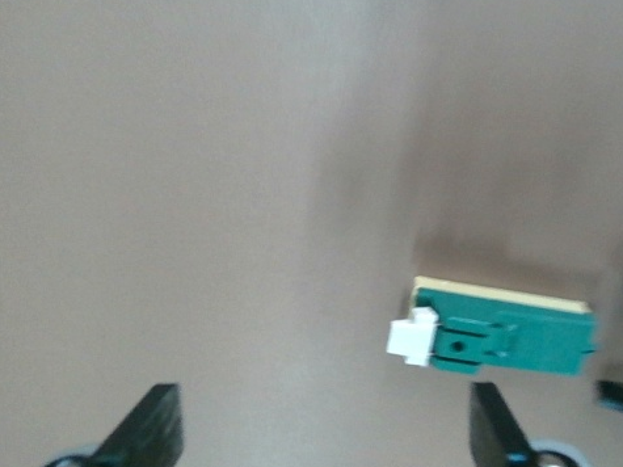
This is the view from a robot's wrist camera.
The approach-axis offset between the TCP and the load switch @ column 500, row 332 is 6.3 in.
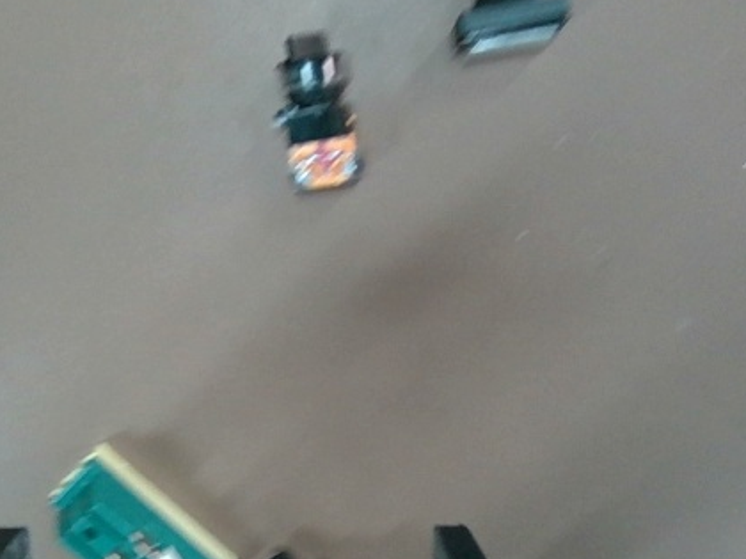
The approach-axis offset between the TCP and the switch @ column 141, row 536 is 9.5 in.
